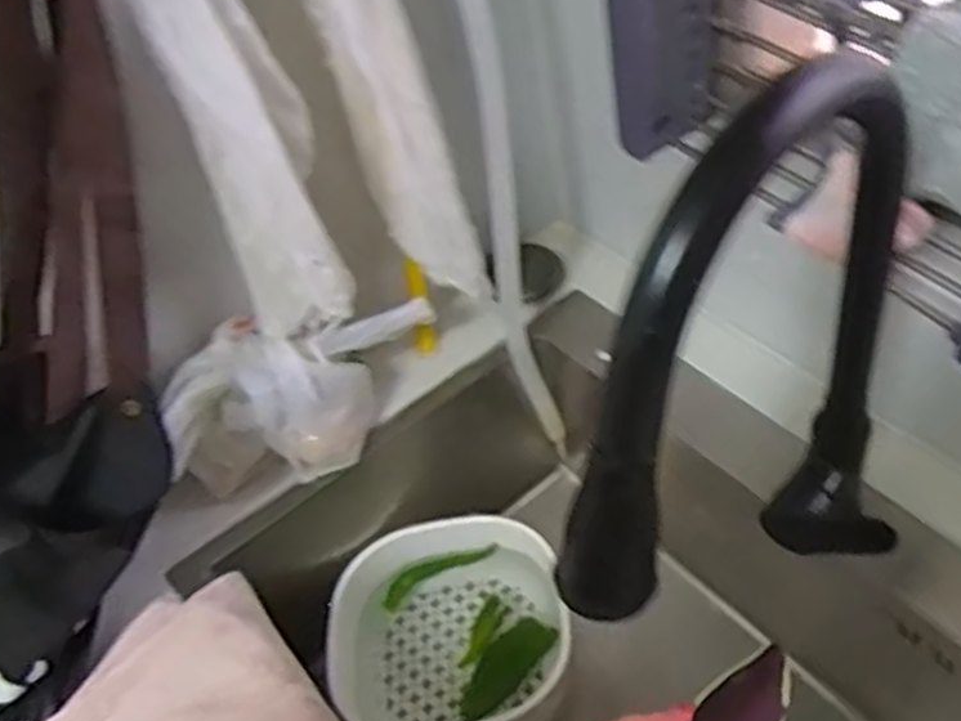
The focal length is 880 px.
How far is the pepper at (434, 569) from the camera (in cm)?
80.6
